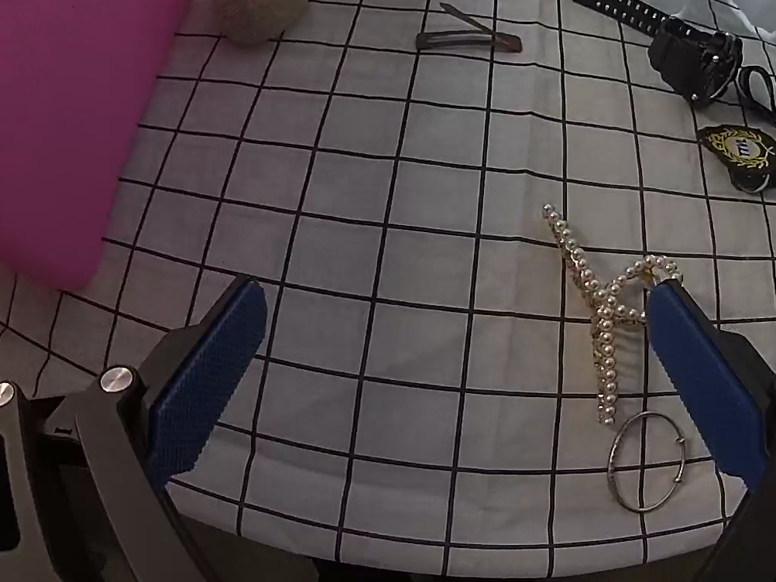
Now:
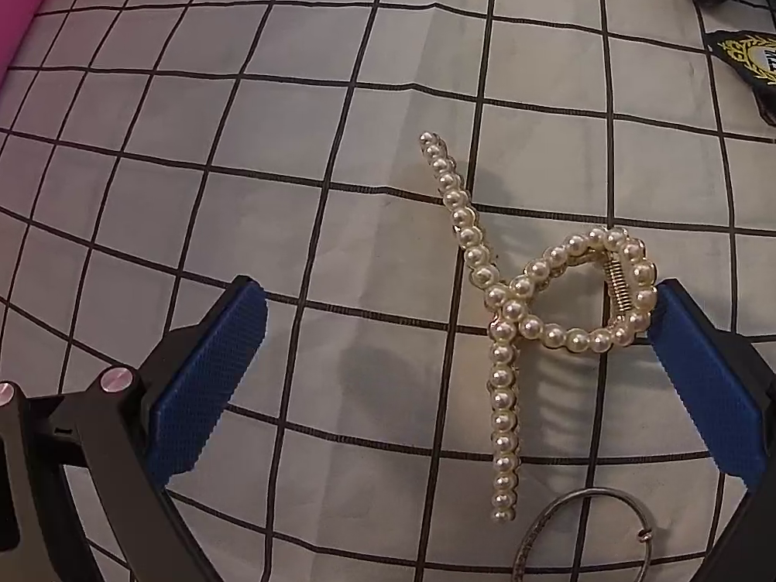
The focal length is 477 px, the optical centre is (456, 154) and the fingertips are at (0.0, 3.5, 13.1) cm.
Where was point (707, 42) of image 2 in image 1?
[698, 135]
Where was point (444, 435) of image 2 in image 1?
[563, 385]
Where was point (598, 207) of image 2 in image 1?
[638, 245]
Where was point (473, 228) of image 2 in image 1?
[584, 259]
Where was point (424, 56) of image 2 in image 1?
[530, 151]
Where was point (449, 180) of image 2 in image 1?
[567, 232]
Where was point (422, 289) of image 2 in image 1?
[547, 298]
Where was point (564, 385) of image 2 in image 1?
[627, 349]
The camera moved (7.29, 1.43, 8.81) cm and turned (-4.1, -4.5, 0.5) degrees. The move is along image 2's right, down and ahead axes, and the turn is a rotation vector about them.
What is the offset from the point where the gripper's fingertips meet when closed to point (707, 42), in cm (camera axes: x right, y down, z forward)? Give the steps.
Same point in image 1: (698, 135)
Lens distortion: too large to triangulate
Estimated depth ≈ 17.6 cm
Right of the camera ≈ 10.5 cm
Down from the camera ≈ -4.7 cm
Offset = (right, down, depth) − fingertips = (10.5, -4.7, 17.6) − (0.0, 3.5, 13.1) = (10.5, -8.2, 4.5) cm
If I closed now, would that point be between the fingertips? no
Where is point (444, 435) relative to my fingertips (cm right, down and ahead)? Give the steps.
Same point in image 1: (563, 385)
Lens distortion: too large to triangulate
Estimated depth ≈ 12.1 cm
Right of the camera ≈ -0.3 cm
Down from the camera ≈ 8.1 cm
Offset = (right, down, depth) − fingertips = (-0.3, 8.1, 12.1) − (0.0, 3.5, 13.1) = (-0.3, 4.6, -1.0) cm
If I closed now, would that point be between the fingertips? no
